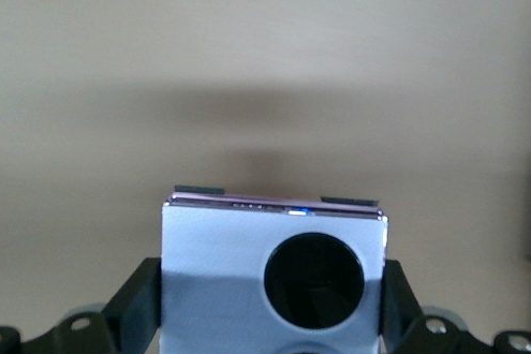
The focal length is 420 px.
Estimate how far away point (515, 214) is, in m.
0.33
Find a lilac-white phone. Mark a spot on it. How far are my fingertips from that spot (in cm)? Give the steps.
Where the fingertips would meet: pixel (274, 273), depth ~ 16.4 cm
Lilac-white phone: pixel (274, 292), depth ~ 13.5 cm
Ahead = object depth - fingertip depth = 13.5 - 16.4 = -2.9 cm
Right of the fingertips ~ 0.2 cm
Down from the fingertips ~ -0.4 cm
Distance = sqrt(ahead**2 + right**2 + down**2) = sqrt((-2.9)**2 + 0.2**2 + (-0.4)**2) = 2.9 cm
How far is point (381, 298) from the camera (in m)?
0.14
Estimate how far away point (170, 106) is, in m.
0.31
